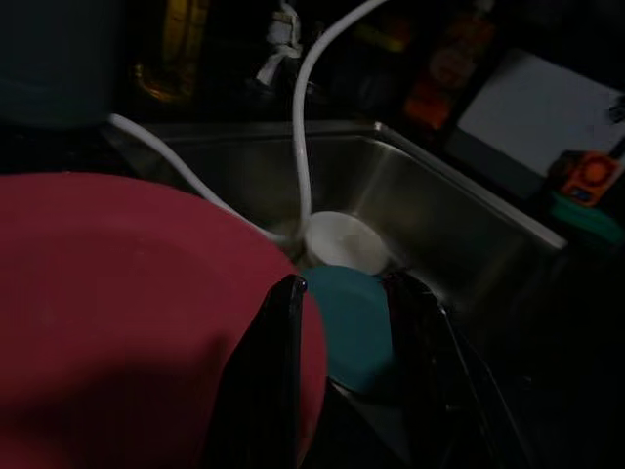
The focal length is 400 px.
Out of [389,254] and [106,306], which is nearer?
[106,306]

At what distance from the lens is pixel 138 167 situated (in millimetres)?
370

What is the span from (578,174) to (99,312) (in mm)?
745

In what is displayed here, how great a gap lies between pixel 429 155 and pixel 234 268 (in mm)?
539

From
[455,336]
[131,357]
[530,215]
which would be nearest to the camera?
[455,336]

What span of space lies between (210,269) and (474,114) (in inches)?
30.85

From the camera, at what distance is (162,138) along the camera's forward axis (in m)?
0.410

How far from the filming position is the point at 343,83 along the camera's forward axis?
692 millimetres

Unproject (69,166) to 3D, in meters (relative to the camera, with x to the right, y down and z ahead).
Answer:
(-0.177, -0.048, 0.286)

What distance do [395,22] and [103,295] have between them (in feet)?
2.070

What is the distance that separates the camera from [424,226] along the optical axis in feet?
2.284

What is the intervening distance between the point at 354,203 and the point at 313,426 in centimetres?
57.0

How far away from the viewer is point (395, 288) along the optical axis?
3.80 inches

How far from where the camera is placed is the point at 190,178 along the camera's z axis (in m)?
0.411

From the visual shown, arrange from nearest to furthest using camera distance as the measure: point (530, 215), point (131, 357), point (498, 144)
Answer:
point (131, 357) → point (530, 215) → point (498, 144)

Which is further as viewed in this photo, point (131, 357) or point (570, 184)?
point (570, 184)

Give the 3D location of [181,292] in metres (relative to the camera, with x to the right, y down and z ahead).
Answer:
(-0.075, 0.033, 0.223)

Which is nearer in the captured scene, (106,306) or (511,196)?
(106,306)

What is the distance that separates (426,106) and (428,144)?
3.06 inches

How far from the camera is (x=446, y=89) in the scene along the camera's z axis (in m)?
0.723

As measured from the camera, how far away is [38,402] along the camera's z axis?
15.4cm

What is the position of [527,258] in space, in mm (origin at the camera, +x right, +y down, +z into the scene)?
(329, 39, 608)

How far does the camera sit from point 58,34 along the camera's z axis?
0.271 metres
